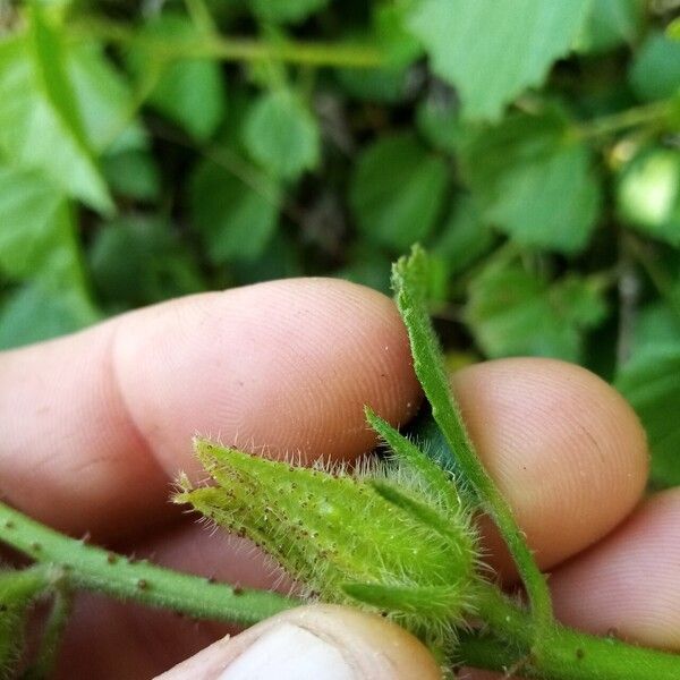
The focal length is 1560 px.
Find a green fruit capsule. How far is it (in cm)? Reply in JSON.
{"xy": [351, 530], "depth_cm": 12.3}
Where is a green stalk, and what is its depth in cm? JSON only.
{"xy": [457, 430], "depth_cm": 12.5}
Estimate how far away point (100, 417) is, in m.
0.161
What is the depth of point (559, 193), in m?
0.176
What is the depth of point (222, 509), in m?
0.123
